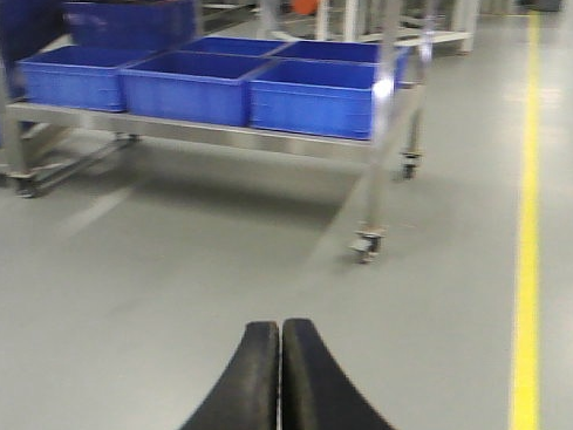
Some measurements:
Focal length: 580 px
Tell me the distance from the viewpoint to the surface at <19, 132>. -> 2.33 m.
Can you tell me whether the surface at <129, 377> or the surface at <522, 287> is closer to the camera? -> The surface at <129, 377>.
Check: the surface at <156, 90> nearer than 3.5 m to camera? Answer yes or no. -> Yes.
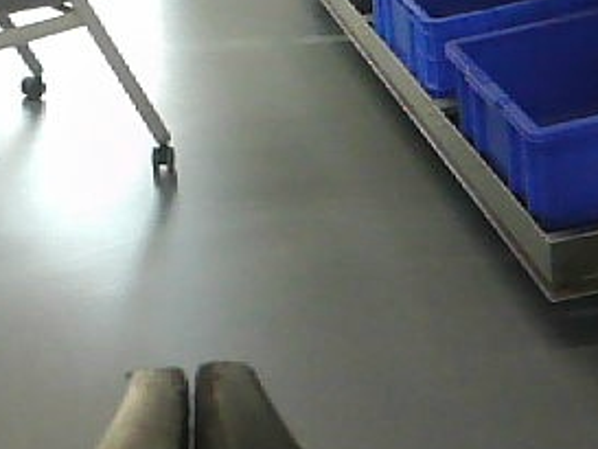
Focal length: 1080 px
Tell me the distance from the viewpoint to the surface at <561, 73>. -> 1.81 m.
Can you tell me whether the surface at <305, 73> or the surface at <531, 364> is closer to the camera? -> The surface at <531, 364>.
Check: the surface at <345, 196> nearer than 3.9 m to camera? Answer yes or no. -> Yes.
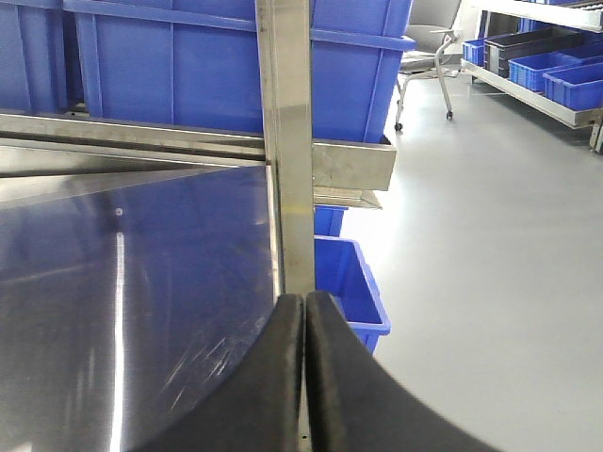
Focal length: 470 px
Tell me the distance from the viewpoint to the surface at <463, 167>. -> 2.58 m.
Can you tell me whether the surface at <21, 408> or the surface at <525, 337> is closer to the camera? -> The surface at <21, 408>.
Check: the surface at <572, 425> nearer than 2 m to camera? Answer yes or no. -> Yes.
